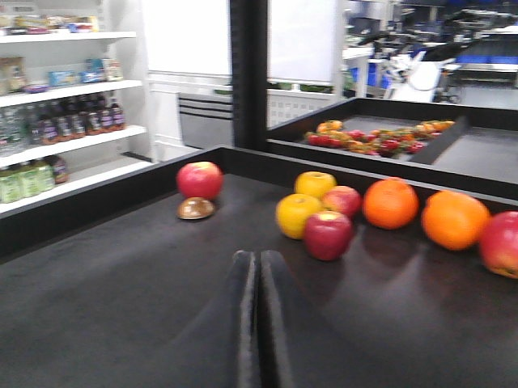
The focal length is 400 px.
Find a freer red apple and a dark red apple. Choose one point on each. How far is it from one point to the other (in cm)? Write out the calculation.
Freer red apple: pixel (342, 200), depth ≈ 73.6 cm
Dark red apple: pixel (328, 229), depth ≈ 61.1 cm
Difference in the image plane ≈ 6.4 cm
Depth difference = 73.6 - 61.1 = 12.5 cm
Straight-line distance = √(difference in the image plane² + depth difference²) = √(6.4² + 12.5²) = 14.0 cm
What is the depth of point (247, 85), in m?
0.987
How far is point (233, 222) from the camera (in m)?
0.774
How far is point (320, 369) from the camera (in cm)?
6.3
